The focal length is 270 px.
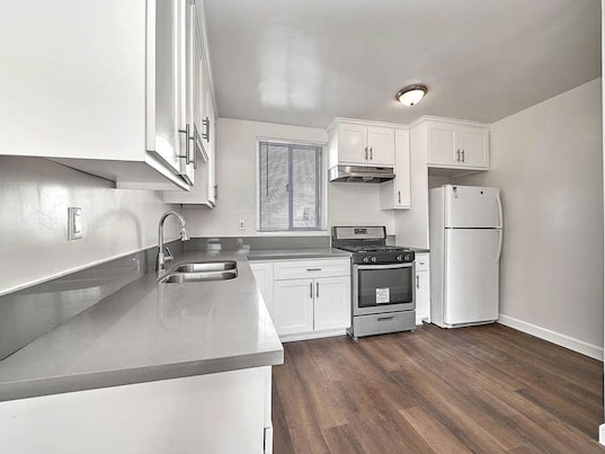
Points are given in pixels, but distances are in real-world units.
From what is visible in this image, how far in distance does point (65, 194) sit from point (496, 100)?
3.36 metres

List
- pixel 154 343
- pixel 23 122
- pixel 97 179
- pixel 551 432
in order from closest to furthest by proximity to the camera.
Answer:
1. pixel 23 122
2. pixel 154 343
3. pixel 97 179
4. pixel 551 432

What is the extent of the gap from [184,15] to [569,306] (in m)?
3.56

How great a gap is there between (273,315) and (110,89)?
91.9 inches

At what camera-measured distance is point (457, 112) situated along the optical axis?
288 cm

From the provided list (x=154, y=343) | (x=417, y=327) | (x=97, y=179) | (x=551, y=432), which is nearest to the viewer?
(x=154, y=343)

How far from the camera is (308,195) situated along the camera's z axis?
11.1 feet

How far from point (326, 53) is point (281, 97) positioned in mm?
743

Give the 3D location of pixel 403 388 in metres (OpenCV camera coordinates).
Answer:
(0.70, 1.10, 1.89)

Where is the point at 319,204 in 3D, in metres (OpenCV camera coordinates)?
(0.22, -0.29, 3.40)

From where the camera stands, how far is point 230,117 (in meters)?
3.07

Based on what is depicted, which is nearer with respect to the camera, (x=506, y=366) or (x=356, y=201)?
(x=506, y=366)

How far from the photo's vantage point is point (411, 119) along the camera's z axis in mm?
3122

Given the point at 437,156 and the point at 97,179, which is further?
the point at 437,156

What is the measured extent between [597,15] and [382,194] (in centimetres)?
225

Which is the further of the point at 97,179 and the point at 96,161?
the point at 97,179

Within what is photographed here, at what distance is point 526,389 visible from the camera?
1.85 meters

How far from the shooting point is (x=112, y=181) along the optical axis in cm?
117

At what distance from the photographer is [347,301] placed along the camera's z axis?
279cm

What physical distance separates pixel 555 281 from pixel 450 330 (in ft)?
3.55

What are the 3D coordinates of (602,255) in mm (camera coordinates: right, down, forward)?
(2478, 229, 2202)

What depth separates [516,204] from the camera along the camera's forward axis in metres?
2.93

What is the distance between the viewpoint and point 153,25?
0.63 metres
